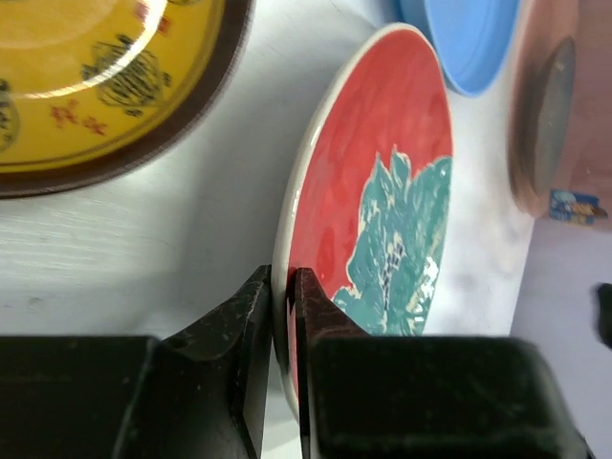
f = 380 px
If I'm looking through this camera, how far away is the tabletop at (191, 239)? In cm, please. Roughly is fine. Answer in a sentence.

It's 15 centimetres away.

Work out how far the point at (26, 273) is from the camera's viewpoint. In cm, please. Roughly is fine. Answer in a sentence.

I'd estimate 11 centimetres.

I want the one farther from the camera, the red floral plate at (382, 191) or the point at (146, 175). Answer in a sentence.

The red floral plate at (382, 191) is further.

Checking: how far is the amber plate at (79, 79) from my camera right now? In cm, please. Roughly is fine. Tell me briefly.

10 centimetres.

